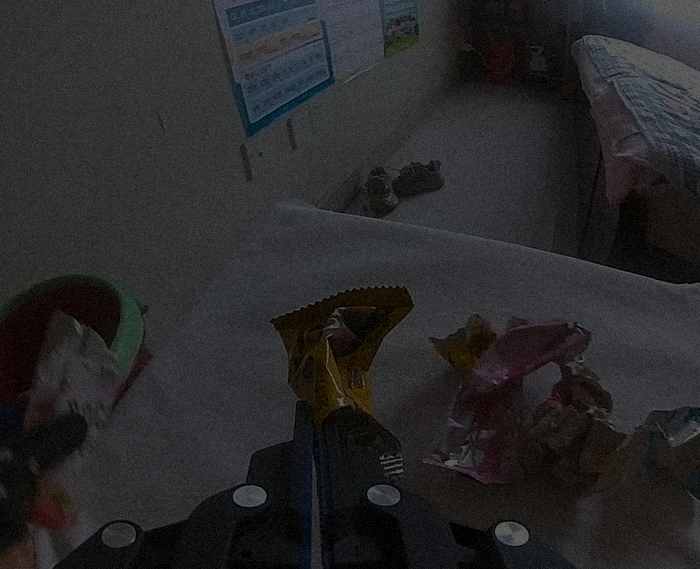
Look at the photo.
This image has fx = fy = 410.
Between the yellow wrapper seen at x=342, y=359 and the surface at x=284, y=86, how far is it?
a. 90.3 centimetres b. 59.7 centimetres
a. 90.3 centimetres

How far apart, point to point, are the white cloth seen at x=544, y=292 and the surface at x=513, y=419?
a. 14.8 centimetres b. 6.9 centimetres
a. 14.8 centimetres

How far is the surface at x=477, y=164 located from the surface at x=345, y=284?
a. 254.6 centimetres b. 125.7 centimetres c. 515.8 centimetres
b. 125.7 centimetres

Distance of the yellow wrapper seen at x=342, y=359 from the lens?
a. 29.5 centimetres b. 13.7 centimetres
b. 13.7 centimetres

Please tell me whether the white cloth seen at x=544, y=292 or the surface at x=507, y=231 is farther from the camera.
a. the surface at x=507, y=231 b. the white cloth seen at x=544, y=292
a. the surface at x=507, y=231

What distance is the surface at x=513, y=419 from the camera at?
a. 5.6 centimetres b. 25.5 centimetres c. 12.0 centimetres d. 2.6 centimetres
b. 25.5 centimetres

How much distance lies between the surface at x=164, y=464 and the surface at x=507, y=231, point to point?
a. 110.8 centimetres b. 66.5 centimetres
a. 110.8 centimetres

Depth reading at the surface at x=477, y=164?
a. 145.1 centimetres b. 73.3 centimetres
a. 145.1 centimetres

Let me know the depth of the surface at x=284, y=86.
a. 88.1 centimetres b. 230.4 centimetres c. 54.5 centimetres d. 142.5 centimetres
a. 88.1 centimetres

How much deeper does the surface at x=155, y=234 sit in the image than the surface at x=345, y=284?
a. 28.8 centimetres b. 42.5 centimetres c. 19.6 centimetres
a. 28.8 centimetres

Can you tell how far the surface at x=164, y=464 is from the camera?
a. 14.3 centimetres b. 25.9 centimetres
b. 25.9 centimetres

